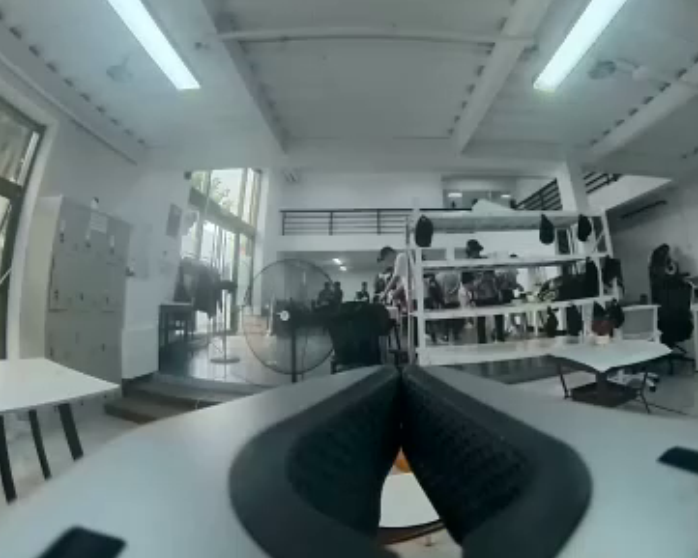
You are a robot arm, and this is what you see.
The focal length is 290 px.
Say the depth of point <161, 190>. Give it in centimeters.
391.3 centimeters.

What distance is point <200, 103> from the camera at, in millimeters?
2482 millimeters.

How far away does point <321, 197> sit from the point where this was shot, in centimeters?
632.9 centimeters.

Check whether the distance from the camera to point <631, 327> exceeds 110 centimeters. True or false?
True.

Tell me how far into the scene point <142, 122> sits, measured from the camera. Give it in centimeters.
274.6 centimeters.

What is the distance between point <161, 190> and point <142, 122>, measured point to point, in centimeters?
130.4 centimeters.

